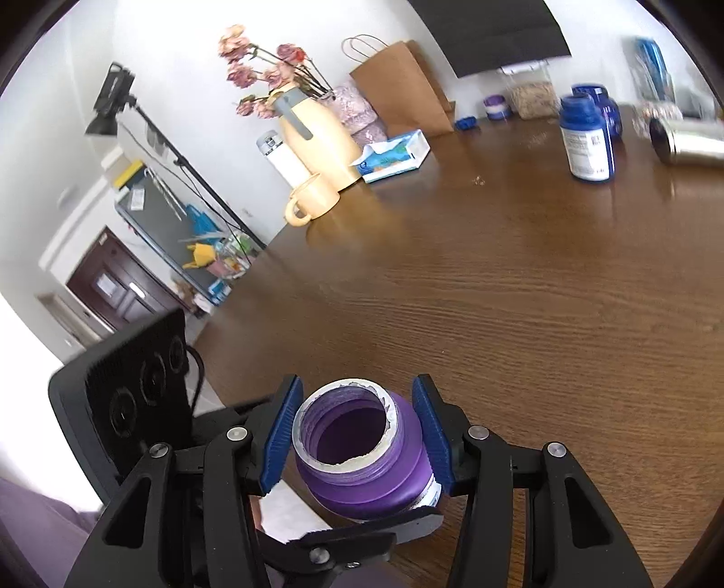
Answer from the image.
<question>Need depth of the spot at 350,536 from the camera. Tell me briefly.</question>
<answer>The spot at 350,536 has a depth from the camera of 2.8 in.</answer>
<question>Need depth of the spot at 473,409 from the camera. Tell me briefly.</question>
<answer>The spot at 473,409 has a depth from the camera of 6.5 in.</answer>
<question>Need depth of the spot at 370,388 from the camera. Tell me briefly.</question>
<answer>The spot at 370,388 has a depth from the camera of 4.0 in.</answer>
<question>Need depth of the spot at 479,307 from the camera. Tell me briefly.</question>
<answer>The spot at 479,307 has a depth from the camera of 8.4 in.</answer>
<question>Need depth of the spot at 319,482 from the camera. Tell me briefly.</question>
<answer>The spot at 319,482 has a depth from the camera of 3.5 in.</answer>
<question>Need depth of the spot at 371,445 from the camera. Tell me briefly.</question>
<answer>The spot at 371,445 has a depth from the camera of 4.4 in.</answer>
